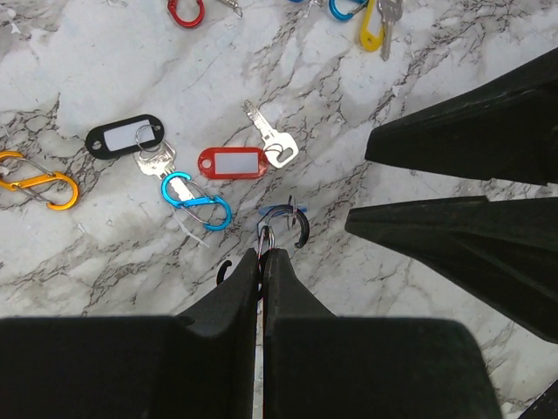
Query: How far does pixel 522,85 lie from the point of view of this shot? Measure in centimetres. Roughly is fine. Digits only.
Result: 10
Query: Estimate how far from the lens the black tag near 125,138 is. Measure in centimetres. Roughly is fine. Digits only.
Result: 22
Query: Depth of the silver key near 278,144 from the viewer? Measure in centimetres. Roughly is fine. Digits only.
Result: 25
